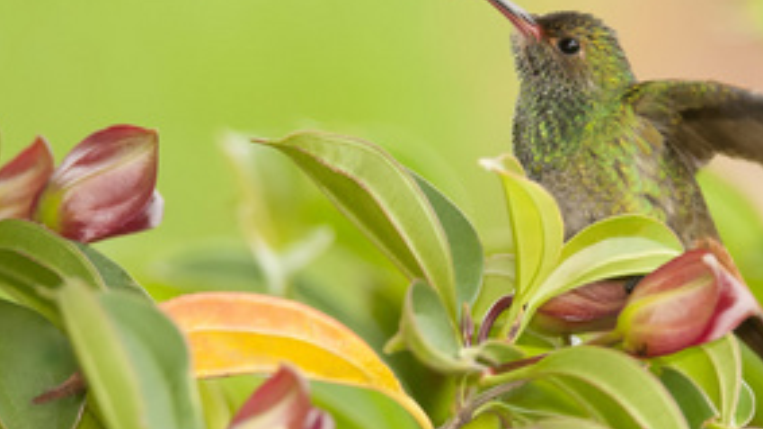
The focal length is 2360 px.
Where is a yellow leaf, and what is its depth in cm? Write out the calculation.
Pixel: (281, 341)
Edge pixels: (163, 306), (430, 419)
Apparent size = sqrt((430 - 163)^2 + (419 - 306)^2) = 290 px
Physical size: about 3.8 cm
Depth = focal length * physical size / apparent size = 2360 * 3.8 / 290 = 30.9 cm
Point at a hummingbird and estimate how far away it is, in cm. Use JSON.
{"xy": [675, 141], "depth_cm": 39.2}
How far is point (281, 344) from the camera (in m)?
0.31
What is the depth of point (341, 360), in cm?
31.6
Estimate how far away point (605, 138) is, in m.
0.38
